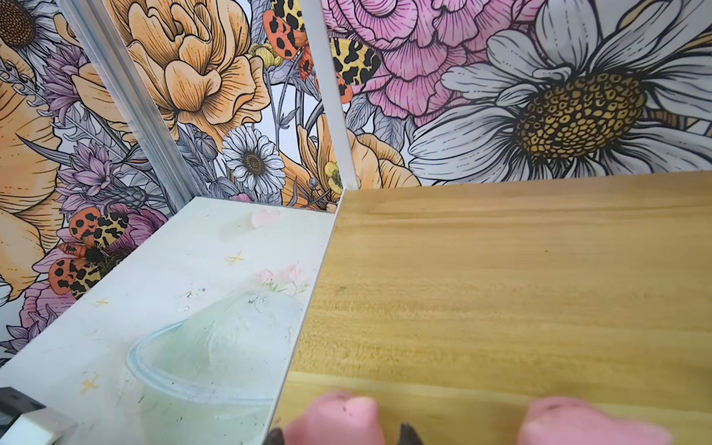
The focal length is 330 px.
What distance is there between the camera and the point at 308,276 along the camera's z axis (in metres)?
0.416

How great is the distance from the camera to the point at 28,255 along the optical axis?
1.464 ft

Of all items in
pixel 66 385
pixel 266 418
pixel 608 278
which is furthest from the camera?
pixel 66 385

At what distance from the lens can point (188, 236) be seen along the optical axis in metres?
0.530

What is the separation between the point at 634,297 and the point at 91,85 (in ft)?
2.258

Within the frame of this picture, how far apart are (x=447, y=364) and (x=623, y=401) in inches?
2.31

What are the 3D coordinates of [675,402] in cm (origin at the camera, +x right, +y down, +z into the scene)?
(10.8, 5.7, 11.0)

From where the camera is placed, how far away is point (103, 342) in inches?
15.14

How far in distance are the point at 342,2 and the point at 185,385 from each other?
417 millimetres

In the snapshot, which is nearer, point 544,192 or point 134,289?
point 544,192

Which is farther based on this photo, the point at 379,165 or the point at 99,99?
the point at 99,99

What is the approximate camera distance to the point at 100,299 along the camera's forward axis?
1.460ft

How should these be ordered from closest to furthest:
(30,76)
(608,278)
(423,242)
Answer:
(608,278) → (423,242) → (30,76)

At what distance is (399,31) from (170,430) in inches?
17.37

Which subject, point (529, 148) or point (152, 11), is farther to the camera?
point (152, 11)

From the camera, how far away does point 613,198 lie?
193 mm

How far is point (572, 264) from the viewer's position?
16.2 cm

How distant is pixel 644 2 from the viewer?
289 millimetres

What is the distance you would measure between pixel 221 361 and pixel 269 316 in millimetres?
68

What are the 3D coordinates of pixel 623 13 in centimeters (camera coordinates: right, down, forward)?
(21.7, -15.7, 29.6)

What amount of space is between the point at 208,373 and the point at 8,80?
0.451m

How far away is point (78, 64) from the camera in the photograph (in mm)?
496

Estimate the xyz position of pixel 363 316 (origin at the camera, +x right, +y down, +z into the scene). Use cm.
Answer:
(0.3, 4.4, 15.7)
